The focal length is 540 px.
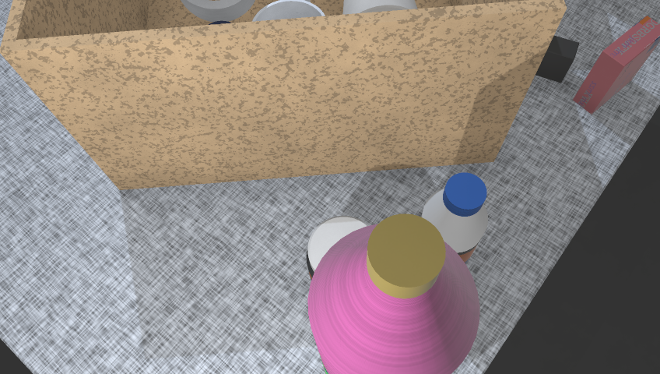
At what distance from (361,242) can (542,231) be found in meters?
0.344

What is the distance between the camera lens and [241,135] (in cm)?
49.7

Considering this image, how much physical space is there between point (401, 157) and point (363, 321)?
334 millimetres

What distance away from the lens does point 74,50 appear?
15.14 inches

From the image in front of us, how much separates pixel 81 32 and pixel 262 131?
0.614 feet

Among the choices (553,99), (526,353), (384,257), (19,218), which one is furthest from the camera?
(526,353)

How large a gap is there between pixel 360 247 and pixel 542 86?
0.455m

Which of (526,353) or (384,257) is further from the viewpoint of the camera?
(526,353)

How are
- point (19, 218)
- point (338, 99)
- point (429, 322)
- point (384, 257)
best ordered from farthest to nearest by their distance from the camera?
1. point (19, 218)
2. point (338, 99)
3. point (429, 322)
4. point (384, 257)

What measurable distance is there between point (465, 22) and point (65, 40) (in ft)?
0.930

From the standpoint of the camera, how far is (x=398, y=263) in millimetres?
206

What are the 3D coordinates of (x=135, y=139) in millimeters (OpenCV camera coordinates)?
(-176, -43, 492)

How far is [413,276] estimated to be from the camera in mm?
203

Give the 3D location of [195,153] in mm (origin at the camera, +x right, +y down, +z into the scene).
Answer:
(-129, -33, 520)

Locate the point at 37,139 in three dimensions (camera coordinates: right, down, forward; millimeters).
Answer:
(-330, -53, 611)

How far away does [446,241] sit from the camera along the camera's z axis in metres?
0.423

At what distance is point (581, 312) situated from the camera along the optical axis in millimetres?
1248

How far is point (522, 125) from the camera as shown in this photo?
0.594 m

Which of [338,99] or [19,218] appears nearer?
[338,99]

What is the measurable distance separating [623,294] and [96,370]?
1.182 meters

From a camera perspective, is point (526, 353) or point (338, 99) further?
point (526, 353)

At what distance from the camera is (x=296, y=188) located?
0.570 meters

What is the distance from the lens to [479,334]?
496 millimetres
